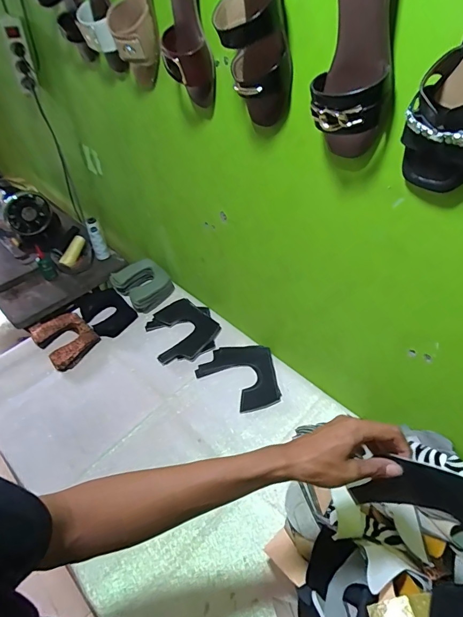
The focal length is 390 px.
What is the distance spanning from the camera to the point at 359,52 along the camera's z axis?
433 mm

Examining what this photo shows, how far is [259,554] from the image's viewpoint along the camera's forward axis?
0.680m

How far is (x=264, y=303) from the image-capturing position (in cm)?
91.4

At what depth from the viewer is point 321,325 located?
2.655 feet

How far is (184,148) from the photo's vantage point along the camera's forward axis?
32.51 inches

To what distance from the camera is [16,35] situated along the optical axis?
0.919 meters

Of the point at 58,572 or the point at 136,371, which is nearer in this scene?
the point at 58,572

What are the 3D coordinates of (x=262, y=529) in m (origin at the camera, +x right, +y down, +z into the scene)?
(0.057, 0.405, 0.710)

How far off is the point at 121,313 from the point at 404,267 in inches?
29.83

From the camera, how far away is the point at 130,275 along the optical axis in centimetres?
112.5

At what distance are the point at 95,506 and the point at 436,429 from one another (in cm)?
61.0

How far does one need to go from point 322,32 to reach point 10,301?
41.78 inches

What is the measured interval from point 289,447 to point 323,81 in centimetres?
43.9

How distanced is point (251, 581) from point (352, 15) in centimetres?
81.9

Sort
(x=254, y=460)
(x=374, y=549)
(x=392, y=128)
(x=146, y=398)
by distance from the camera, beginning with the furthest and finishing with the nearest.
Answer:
(x=146, y=398)
(x=374, y=549)
(x=392, y=128)
(x=254, y=460)

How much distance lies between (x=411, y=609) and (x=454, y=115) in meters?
0.593

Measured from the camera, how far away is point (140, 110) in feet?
2.773

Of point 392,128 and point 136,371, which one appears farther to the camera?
point 136,371

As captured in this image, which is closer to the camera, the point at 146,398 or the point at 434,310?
the point at 434,310

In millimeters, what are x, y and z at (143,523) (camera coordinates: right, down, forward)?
(-91, 223, 402)

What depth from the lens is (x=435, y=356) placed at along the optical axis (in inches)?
24.63

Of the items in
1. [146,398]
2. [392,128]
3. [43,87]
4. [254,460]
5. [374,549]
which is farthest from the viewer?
[43,87]

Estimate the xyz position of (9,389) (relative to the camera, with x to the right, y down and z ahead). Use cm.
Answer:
(-53.1, 19.4, 92.6)
